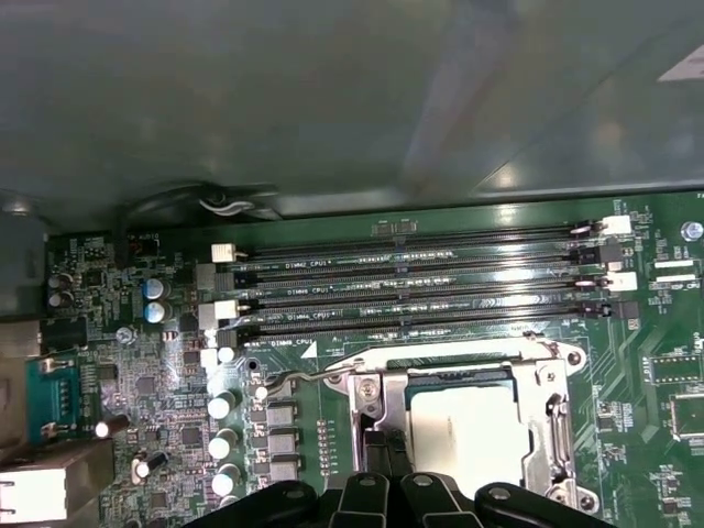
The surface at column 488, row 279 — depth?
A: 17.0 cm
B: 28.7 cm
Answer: A
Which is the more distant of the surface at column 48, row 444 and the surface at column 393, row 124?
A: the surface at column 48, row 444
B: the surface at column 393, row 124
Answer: A
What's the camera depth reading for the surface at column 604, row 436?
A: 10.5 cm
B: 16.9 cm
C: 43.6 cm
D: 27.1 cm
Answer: B
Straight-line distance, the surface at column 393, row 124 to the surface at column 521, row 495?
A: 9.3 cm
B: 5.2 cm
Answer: A
